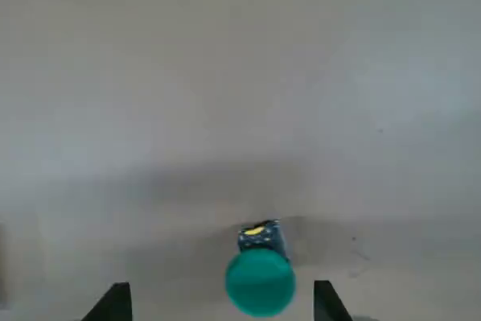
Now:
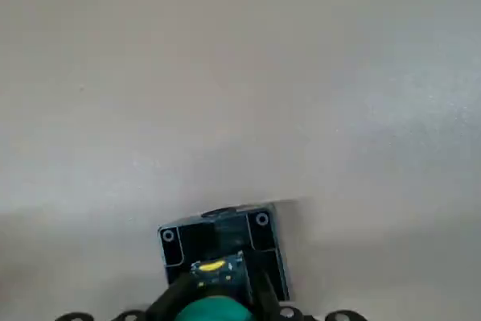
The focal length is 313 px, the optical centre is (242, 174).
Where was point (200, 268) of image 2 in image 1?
moved
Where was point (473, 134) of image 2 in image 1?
[106, 193]
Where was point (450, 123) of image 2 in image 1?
[92, 183]
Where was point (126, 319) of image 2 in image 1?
on the gripper
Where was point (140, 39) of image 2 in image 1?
out of view
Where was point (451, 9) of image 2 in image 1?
[97, 98]
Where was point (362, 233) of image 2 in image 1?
[34, 254]
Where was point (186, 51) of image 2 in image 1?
out of view
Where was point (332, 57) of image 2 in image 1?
[18, 120]
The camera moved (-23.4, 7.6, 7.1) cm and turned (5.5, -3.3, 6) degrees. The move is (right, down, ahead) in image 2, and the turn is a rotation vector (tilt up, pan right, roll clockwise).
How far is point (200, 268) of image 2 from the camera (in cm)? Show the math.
Same point in image 1: it moved, so can't triangulate
Depth ≈ 15.9 cm
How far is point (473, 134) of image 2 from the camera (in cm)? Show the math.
Same point in image 1: (106, 193)
Lens distortion: small
With the camera's turn undone = (106, 193) rotated by (-5.5, 3.3, -6) degrees = (130, 236)
Parallax in x = 130 − 473 = -343 px
Pixels from centre = 130 − 242 = -112 px
Depth = (focal length × move right − pixels from centre × move ahead) ÷ parallax = (313 × (-23.4) − (-112) × 7.1) ÷ (-343) = (-7324.2 − (-795.2)) ÷ (-343) = -6529 ÷ (-343) = 19.0 cm
